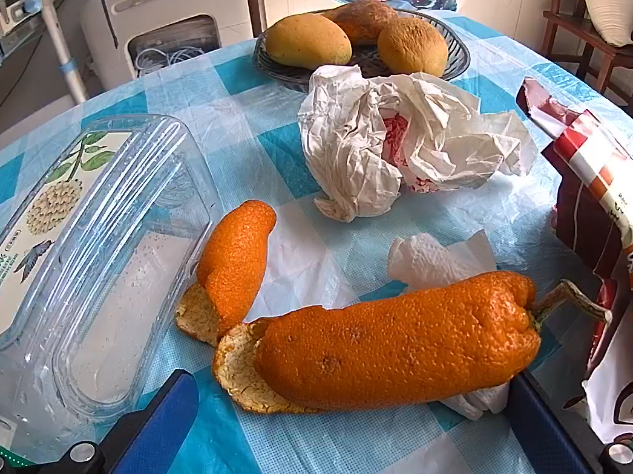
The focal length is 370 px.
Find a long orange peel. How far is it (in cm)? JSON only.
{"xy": [394, 349], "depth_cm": 9.2}
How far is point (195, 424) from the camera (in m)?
0.103
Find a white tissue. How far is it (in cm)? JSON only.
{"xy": [442, 258], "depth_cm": 11.4}
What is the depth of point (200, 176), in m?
0.168
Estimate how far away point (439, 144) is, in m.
0.145
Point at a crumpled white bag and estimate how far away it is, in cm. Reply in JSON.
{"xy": [400, 143], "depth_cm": 14.4}
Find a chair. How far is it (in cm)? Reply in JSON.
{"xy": [587, 32], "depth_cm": 76.0}
